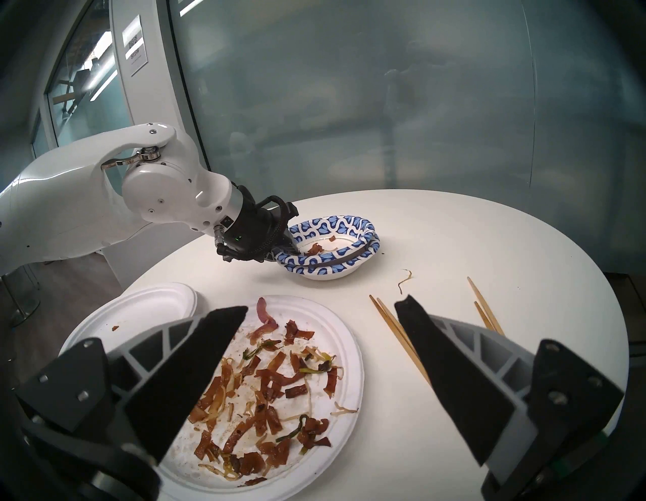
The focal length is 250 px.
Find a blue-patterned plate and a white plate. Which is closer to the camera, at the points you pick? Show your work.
Blue-patterned plate: pixel (342, 259), depth: about 35.6 cm
White plate: pixel (297, 470), depth: about 15.7 cm
Compare the depths: 15.7 < 35.6
Closer to the camera: white plate
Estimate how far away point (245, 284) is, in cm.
43.8
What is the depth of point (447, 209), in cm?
57.1
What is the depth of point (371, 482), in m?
0.156
